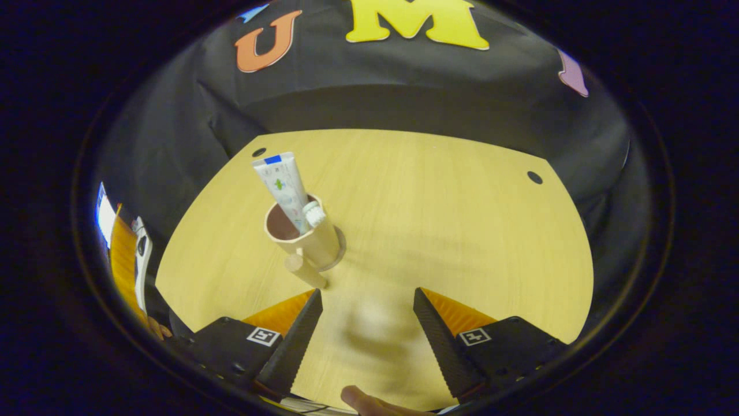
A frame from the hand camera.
the round coaster at pixel (342, 240) distance from the wooden worktop at pixel (450, 219)	19.8 cm
nearer item, the cup at pixel (306, 240) vs the round coaster at pixel (342, 240)	the cup
the wooden worktop at pixel (450, 219) depth estimate	31.8 cm
the spot at pixel (366, 138) depth from viewpoint	50.4 cm
the spot at pixel (290, 327) observed depth	7.9 cm
